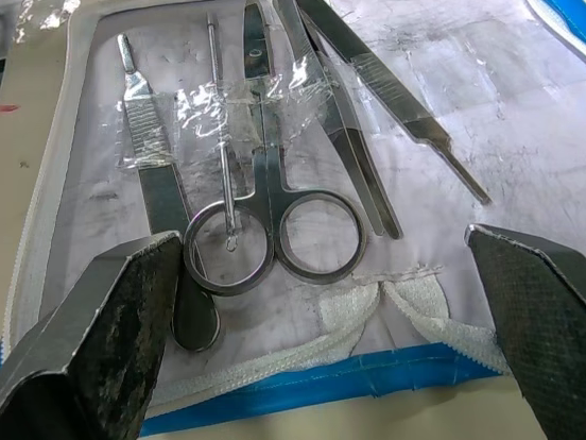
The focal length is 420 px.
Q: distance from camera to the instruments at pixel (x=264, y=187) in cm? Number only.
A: 11.5
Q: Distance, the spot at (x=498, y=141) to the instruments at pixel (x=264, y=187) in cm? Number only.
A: 6.7
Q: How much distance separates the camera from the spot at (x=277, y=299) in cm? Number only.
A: 10.0
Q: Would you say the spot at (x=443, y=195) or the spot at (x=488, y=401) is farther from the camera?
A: spot at (x=443, y=195)
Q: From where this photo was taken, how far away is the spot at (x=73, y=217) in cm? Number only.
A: 11.8
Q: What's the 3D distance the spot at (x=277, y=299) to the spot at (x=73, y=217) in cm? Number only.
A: 6.5
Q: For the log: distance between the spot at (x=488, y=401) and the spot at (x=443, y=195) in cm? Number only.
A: 5.0
